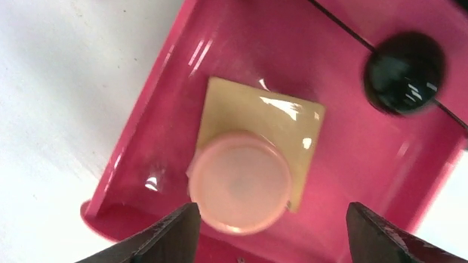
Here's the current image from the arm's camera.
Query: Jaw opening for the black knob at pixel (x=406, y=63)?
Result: 2.5 centimetres
